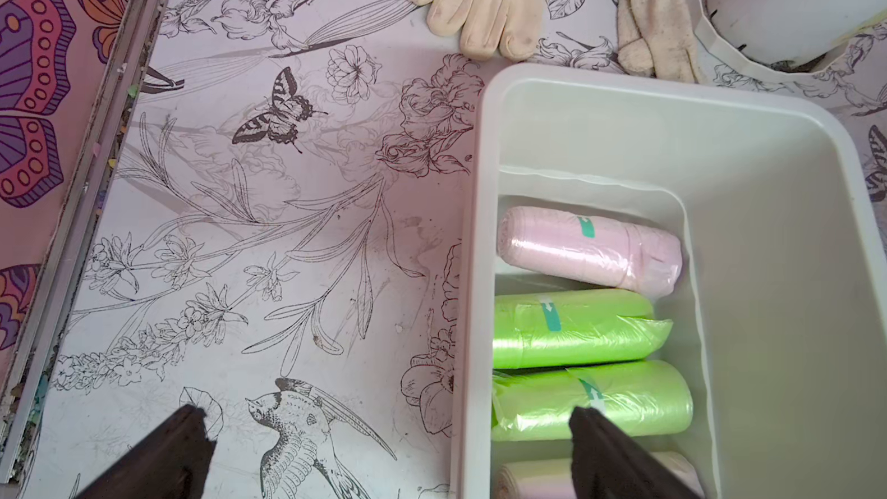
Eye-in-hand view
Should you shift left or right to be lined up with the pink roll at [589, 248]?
right
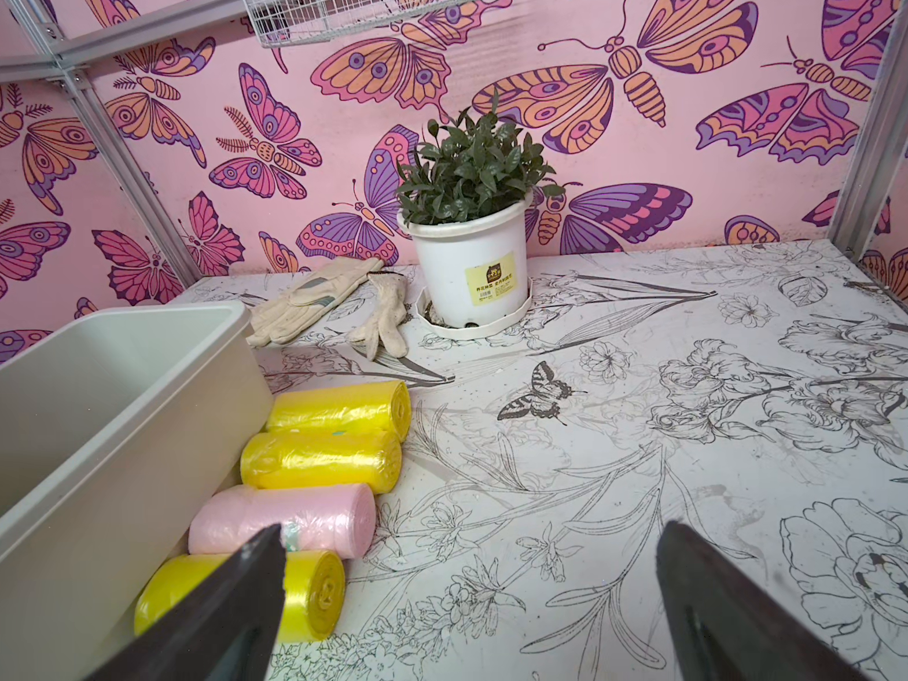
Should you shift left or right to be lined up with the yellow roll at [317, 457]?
left
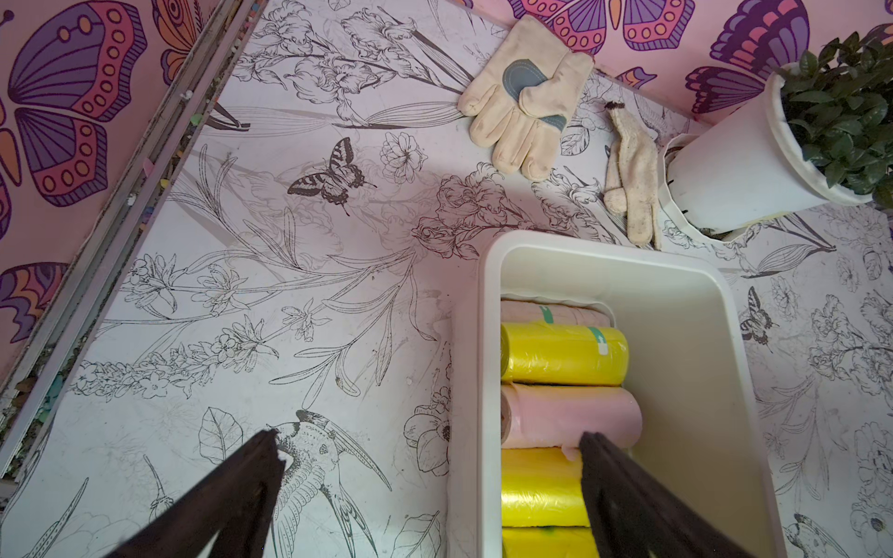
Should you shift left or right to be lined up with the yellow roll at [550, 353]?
right
